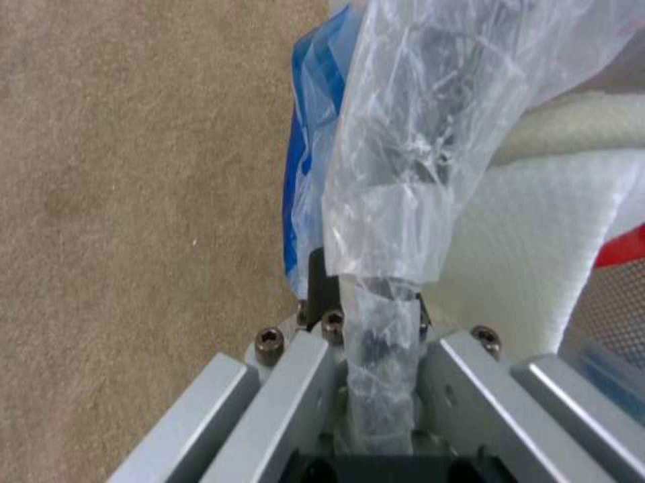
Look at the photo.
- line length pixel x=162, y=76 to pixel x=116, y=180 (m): 0.113
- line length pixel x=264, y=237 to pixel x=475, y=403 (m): 0.344
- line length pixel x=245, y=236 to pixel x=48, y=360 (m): 0.222
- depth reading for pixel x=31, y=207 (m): 0.345
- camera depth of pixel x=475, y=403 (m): 0.077
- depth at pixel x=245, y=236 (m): 0.397
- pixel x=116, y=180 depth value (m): 0.369
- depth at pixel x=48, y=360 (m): 0.328
